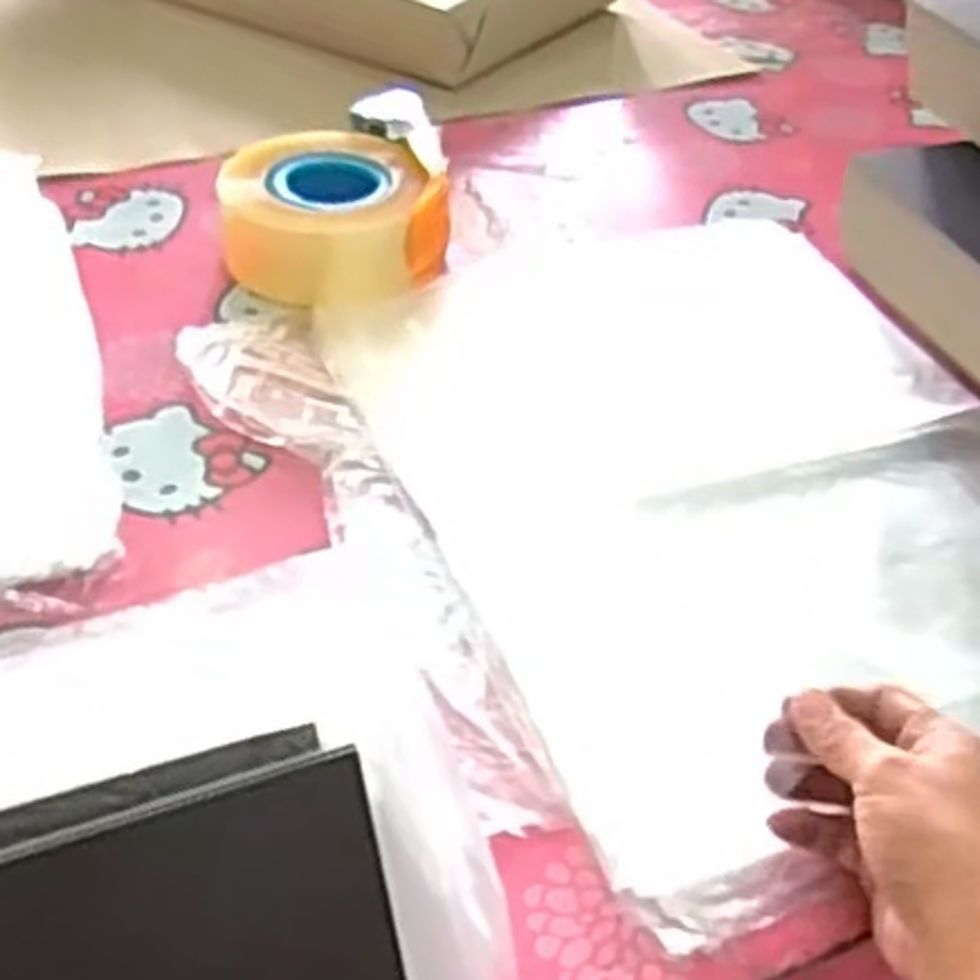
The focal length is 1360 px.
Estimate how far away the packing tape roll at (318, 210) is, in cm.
81.3
